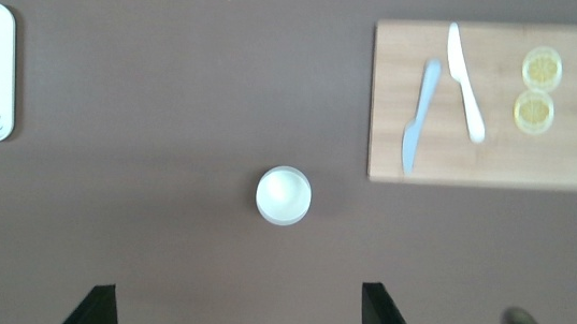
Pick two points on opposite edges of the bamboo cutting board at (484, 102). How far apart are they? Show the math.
Physical size ≈ 24.2 cm
Endpoints: (480, 184), (488, 24)
Apparent size = √((488 - 480)² + (184 - 24)²) = 160 px
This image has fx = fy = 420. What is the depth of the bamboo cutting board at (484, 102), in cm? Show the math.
Depth = focal length · physical size / apparent size = 420 · 24.2 / 160 = 63.5 cm
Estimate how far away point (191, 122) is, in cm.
65.3
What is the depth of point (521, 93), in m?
0.62
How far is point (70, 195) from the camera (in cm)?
67.2
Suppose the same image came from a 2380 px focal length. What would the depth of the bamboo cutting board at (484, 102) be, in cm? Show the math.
Depth = focal length · physical size / apparent size = 2380 · 24.2 / 160 = 360.0 cm
